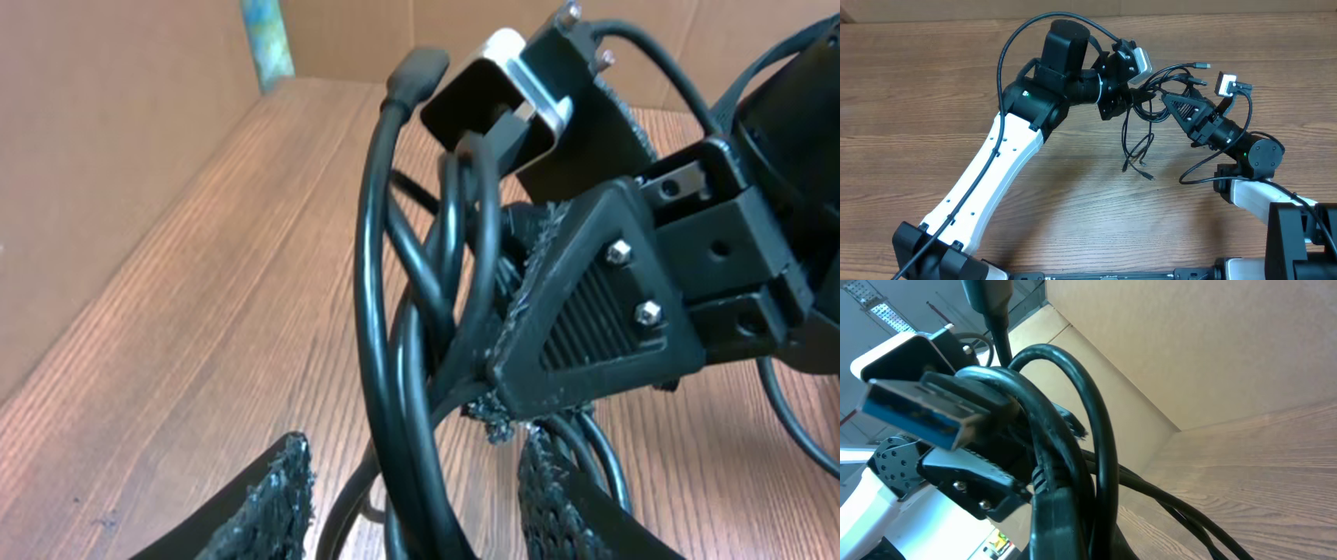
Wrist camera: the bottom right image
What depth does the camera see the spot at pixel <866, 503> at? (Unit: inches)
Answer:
That's 11.3 inches.
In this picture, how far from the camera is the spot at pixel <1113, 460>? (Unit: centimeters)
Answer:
Somewhere near 8.1 centimeters.
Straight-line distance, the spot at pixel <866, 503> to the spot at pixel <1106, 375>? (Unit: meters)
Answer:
I'd say 0.894 meters.
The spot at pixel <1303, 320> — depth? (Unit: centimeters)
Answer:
Somewhere near 40.7 centimeters.
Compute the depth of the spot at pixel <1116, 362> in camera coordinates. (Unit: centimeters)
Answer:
Around 98.1 centimeters.
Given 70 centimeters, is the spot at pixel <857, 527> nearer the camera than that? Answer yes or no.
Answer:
yes
